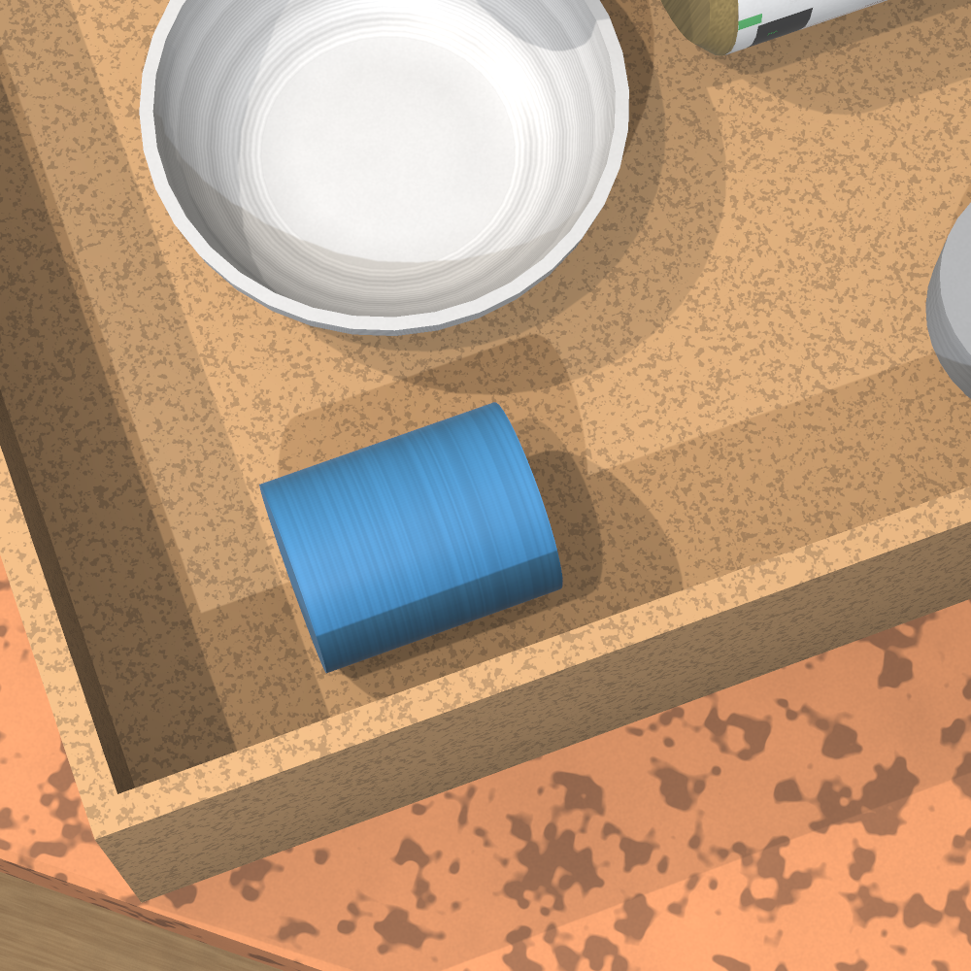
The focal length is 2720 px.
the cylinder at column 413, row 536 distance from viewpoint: 54.9 centimeters
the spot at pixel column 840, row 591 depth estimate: 53.5 centimeters
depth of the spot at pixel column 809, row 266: 61.1 centimeters
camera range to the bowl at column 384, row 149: 61.5 centimeters
